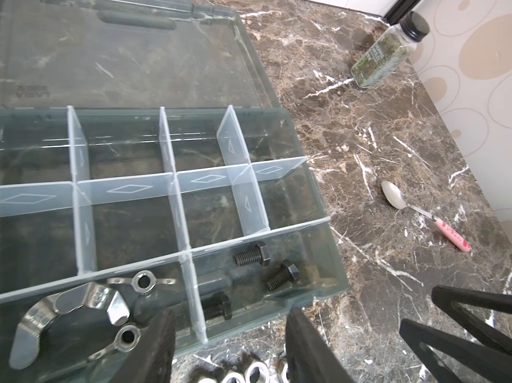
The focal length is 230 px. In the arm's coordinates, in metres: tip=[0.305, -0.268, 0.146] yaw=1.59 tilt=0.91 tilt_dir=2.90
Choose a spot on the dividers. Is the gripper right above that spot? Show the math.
Dividers: at (121, 192)
Going straight down, the gripper lands at: (181, 309)
Gap right in the image ≈ -0.063 m
Gap up in the image ≈ 0.090 m
Image right, in the arm's axes = (cos(yaw), sin(yaw)) = (cos(1.59), sin(1.59)) = (-0.019, 1.000)
Image up, in the arm's axes = (-sin(yaw), cos(yaw)) = (-1.000, -0.019)
Move = gap right × image right + gap up × image up = -0.063 × (-0.019, 1.000) + 0.090 × (-1.000, -0.019) = (-0.089, -0.065) m
Goal = tip + move = (0.305, -0.268) + (-0.089, -0.065) = (0.216, -0.333) m
Length of the move = √((-0.089)² + (-0.065)²) = 0.110 m
Lined up (within 0.02 m)? 0.110 ≥ 0.02, so no
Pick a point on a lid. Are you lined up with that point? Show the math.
Lid: at (118, 57)
Going straight down, the gripper lands at: (181, 309)
Gap right in the image ≈ -0.097 m
Gap up in the image ≈ 0.264 m
Image right, in the arm's axes = (cos(yaw), sin(yaw)) = (cos(1.59), sin(1.59)) = (-0.019, 1.000)
Image up, in the arm's axes = (-sin(yaw), cos(yaw)) = (-1.000, -0.019)
Move = gap right × image right + gap up × image up = -0.097 × (-0.019, 1.000) + 0.264 × (-1.000, -0.019) = (-0.262, -0.102) m
Goal = tip + move = (0.305, -0.268) + (-0.262, -0.102) = (0.043, -0.370) m
Length of the move = √((-0.262)² + (-0.102)²) = 0.281 m
Lined up (within 0.02 m)? 0.281 ≥ 0.02, so no
